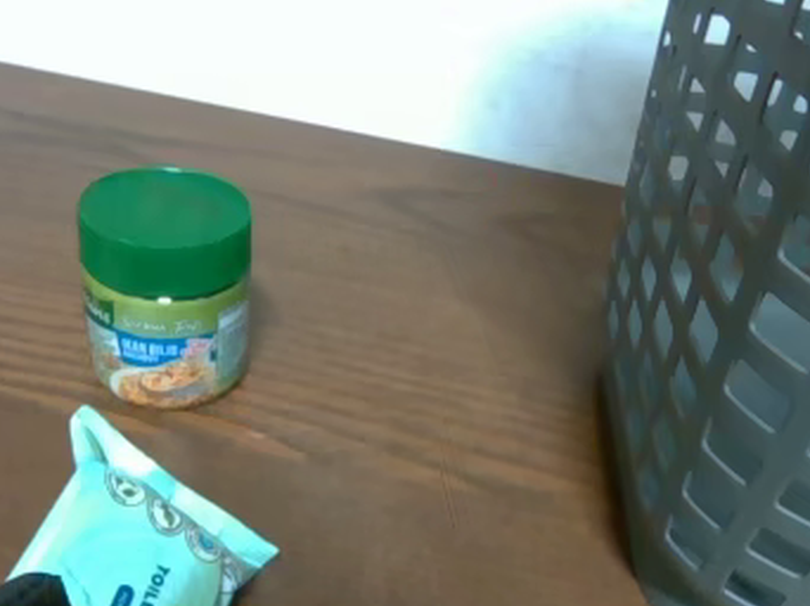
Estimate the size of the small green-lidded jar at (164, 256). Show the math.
True size ≈ 9.9 cm
Edges: (164, 169), (164, 405)
Apparent size = 405 - 169 = 236 px
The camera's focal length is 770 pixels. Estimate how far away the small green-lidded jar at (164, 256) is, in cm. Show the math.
Depth = focal length × true size / apparent size = 770 × 9.9 / 236 = 32.3 cm
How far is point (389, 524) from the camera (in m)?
0.308
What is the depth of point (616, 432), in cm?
34.1
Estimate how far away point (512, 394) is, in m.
0.387
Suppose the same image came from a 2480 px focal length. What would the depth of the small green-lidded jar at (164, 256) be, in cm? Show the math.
Depth = focal length × true size / apparent size = 2480 × 9.9 / 236 = 104.0 cm
